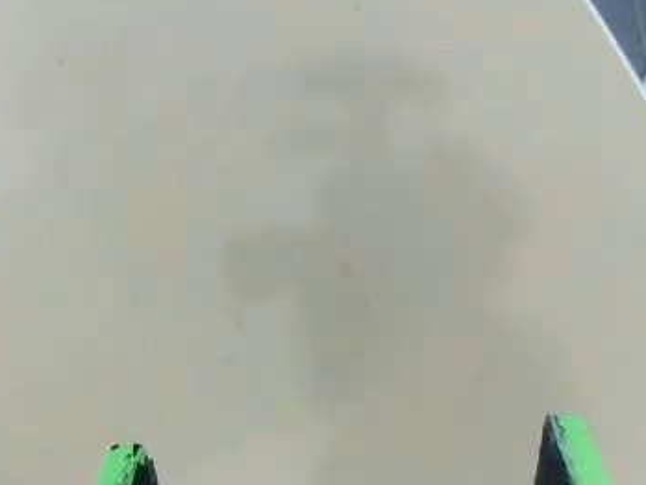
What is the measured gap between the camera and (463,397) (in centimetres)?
42.1

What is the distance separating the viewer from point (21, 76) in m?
0.405

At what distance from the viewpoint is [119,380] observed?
1.394ft

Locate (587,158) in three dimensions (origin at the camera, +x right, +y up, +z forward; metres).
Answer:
(0.170, 0.056, 0.407)

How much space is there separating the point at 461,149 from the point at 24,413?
0.347 meters

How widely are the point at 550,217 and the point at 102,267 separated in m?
0.290

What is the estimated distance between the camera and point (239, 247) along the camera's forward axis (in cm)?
41.5

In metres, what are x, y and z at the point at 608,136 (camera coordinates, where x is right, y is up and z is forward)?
(0.185, 0.071, 0.405)

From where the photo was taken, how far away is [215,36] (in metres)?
0.402

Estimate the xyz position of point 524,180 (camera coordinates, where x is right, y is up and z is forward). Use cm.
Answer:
(12.7, 4.0, 40.8)

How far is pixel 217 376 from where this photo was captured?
42.3cm

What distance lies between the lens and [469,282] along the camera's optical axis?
1.359ft

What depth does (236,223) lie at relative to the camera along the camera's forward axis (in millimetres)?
414

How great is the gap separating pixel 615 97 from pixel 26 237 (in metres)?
0.399

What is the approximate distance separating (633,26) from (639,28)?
0.013 metres

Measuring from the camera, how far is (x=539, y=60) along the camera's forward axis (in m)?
0.401

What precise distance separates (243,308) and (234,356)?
3.2 centimetres

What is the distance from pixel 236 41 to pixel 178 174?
0.091 meters
